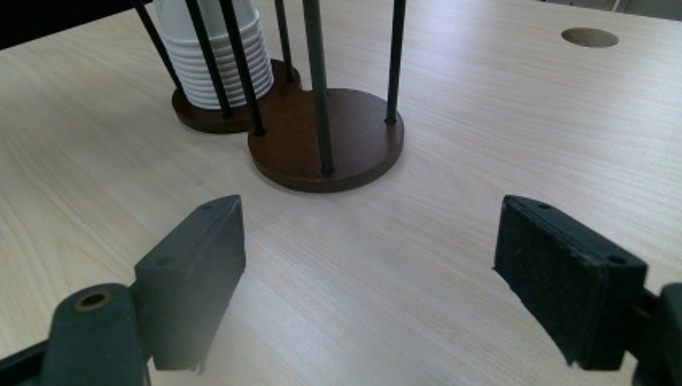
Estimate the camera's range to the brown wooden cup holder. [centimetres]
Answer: 19 centimetres
